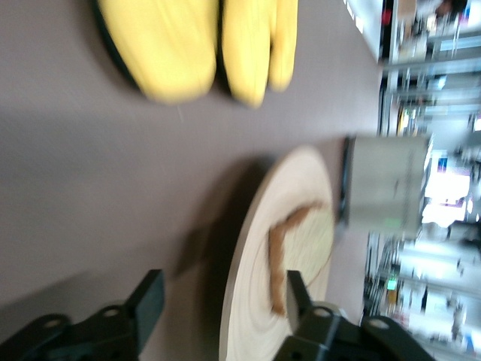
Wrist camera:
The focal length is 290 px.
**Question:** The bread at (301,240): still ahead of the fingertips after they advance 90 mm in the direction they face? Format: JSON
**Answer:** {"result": true}

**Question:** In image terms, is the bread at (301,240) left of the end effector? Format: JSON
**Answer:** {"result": false}

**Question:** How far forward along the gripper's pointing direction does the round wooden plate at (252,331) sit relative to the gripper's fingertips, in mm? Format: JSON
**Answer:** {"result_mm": 129}

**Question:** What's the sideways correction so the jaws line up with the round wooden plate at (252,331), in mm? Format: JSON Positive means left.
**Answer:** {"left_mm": -21}

